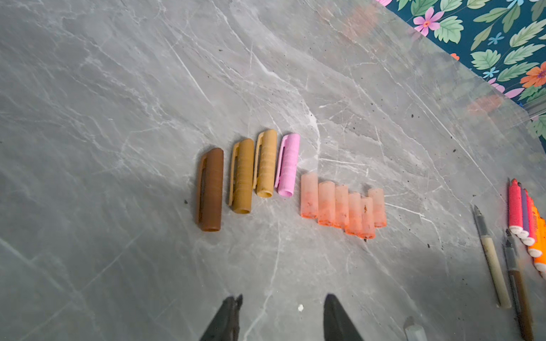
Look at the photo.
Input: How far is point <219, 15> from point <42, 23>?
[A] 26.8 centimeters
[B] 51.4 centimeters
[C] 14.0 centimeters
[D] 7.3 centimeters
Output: [C] 14.0 centimeters
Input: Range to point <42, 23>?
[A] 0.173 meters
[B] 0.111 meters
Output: [A] 0.173 meters
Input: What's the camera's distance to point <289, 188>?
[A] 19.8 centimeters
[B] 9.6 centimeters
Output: [A] 19.8 centimeters
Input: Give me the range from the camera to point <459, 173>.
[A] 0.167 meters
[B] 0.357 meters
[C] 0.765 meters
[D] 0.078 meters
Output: [B] 0.357 meters
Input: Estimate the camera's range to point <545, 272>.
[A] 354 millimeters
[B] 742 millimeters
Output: [A] 354 millimeters
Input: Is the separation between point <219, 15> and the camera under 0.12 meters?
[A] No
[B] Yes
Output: [A] No
